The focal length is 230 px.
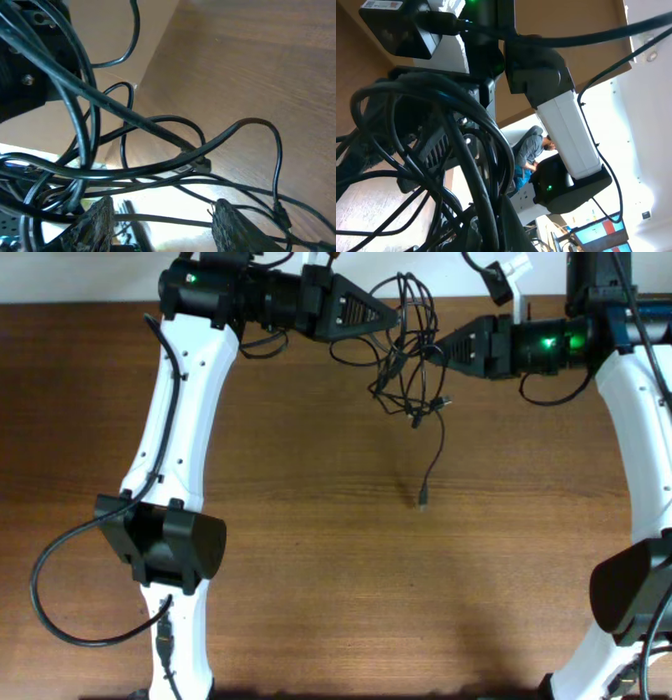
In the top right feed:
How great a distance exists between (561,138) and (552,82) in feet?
0.342

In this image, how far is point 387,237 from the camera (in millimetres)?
483

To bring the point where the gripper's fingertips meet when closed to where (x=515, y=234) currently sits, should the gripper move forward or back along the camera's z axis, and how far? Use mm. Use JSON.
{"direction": "back", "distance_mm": 32}

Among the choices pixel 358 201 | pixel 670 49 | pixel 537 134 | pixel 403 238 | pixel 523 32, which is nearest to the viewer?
pixel 358 201

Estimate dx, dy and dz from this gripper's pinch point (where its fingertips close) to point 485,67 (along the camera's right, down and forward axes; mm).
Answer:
(-17, -98, 156)

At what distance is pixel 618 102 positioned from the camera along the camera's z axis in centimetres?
322.6

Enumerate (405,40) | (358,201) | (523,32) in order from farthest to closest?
1. (523,32)
2. (358,201)
3. (405,40)

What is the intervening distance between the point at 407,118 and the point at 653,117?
384.7cm

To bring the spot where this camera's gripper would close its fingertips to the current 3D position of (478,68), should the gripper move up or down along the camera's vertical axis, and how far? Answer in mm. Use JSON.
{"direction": "up", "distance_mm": 96}

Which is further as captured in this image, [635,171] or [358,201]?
[635,171]

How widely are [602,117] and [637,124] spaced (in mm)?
549

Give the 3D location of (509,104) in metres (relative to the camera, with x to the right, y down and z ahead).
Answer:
(0.024, -0.088, 0.946)

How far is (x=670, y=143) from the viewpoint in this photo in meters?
3.495

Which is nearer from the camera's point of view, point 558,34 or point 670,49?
point 558,34

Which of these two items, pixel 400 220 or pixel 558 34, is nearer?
pixel 400 220

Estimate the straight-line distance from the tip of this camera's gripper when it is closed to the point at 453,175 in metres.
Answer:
0.791

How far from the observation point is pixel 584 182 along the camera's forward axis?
0.396m

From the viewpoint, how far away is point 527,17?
76.9cm

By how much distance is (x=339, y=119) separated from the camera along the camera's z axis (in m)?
0.506

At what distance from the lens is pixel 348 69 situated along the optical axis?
603mm

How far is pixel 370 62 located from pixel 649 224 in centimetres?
501.7

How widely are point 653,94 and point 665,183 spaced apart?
1630 millimetres

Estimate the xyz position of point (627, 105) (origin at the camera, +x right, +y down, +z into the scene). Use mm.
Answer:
(1733, -282, 3245)

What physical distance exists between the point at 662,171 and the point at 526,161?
2555 mm

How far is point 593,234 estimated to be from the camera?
1511 millimetres

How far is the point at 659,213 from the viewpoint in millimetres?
4052

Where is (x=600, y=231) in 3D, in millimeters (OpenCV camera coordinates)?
(637, 694, 1503)
